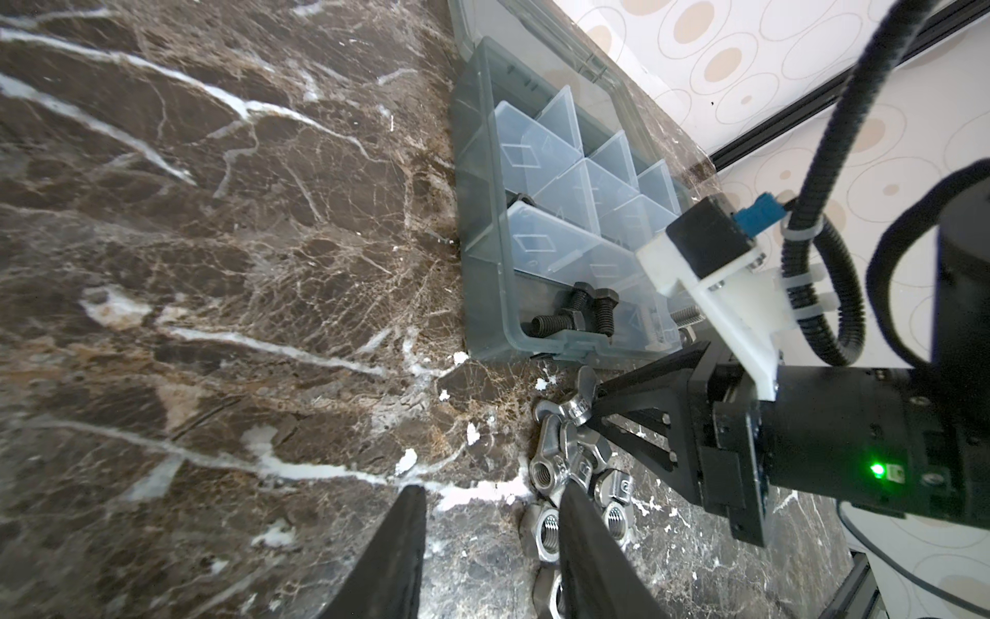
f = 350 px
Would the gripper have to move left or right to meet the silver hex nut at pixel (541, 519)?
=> right
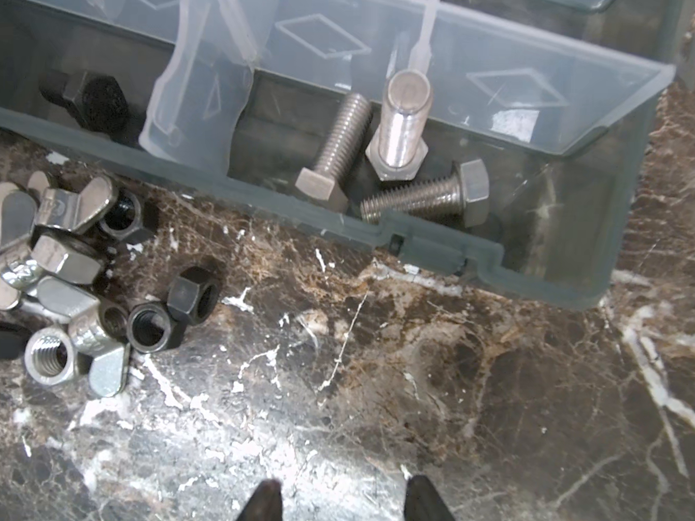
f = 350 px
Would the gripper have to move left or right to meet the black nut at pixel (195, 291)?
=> left
